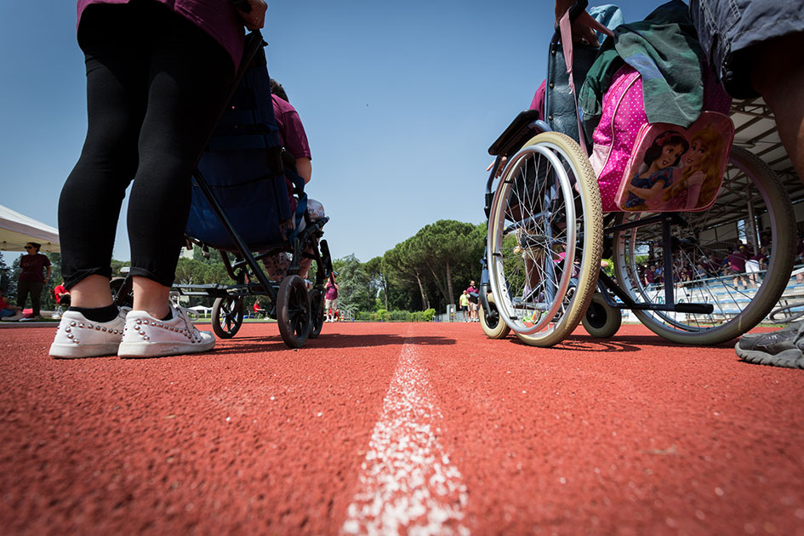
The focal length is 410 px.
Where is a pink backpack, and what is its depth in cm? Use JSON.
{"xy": [635, 140], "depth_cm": 92.3}
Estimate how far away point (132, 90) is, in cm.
81.7
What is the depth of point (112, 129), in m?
0.791
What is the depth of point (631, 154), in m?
0.940
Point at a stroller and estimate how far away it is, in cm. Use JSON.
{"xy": [253, 214], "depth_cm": 116.9}
